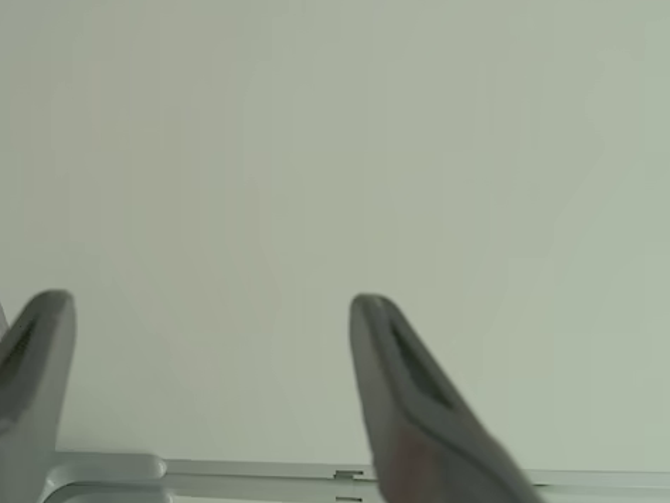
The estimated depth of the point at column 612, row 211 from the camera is 65 centimeters.
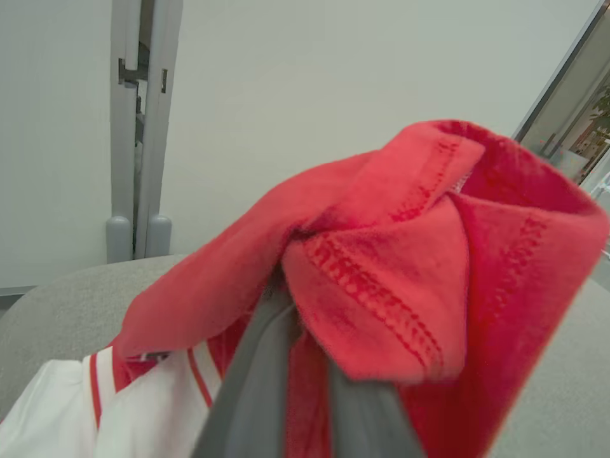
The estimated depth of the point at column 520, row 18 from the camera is 63 centimeters.
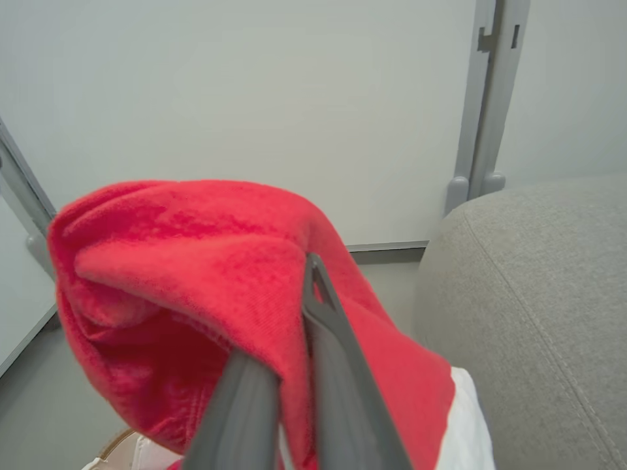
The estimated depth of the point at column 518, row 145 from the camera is 61 centimeters.
